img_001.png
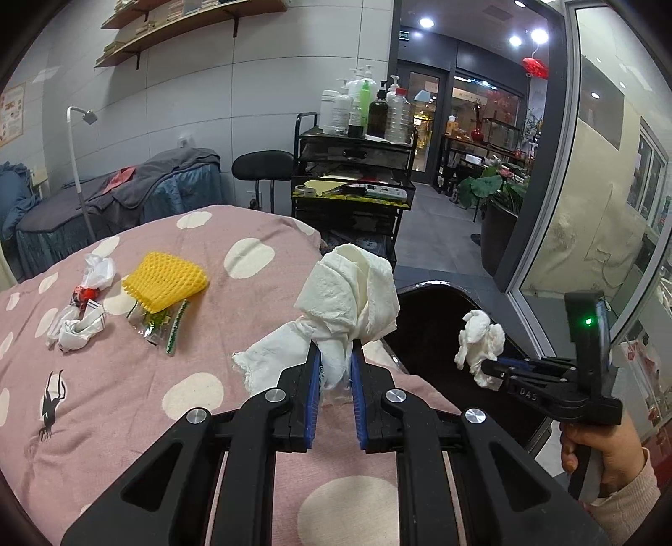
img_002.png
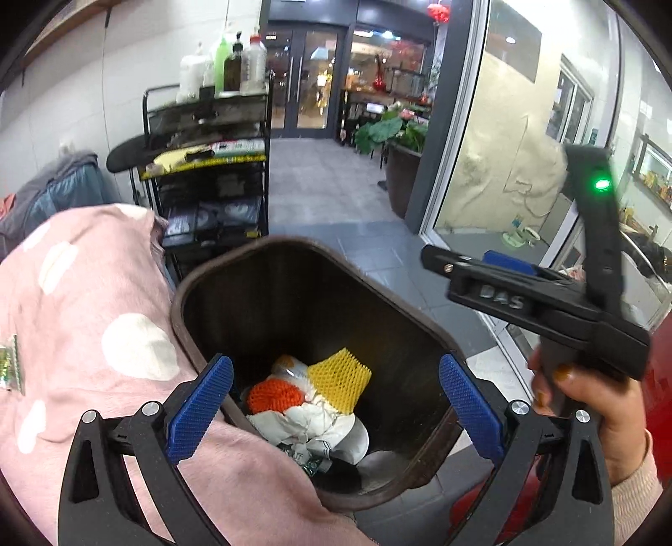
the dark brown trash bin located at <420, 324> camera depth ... 0.265 m
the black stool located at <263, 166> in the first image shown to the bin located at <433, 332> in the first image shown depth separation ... 0.524 m
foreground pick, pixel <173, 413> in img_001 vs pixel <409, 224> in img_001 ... pixel <173, 413> in img_001
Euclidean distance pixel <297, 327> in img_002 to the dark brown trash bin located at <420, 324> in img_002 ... 0.238 m
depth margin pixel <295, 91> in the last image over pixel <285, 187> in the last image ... 0.912 m
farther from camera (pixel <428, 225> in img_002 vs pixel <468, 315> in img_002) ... pixel <428, 225> in img_002
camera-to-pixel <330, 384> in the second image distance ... 0.373 m
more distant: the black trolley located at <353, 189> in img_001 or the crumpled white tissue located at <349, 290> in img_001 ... the black trolley
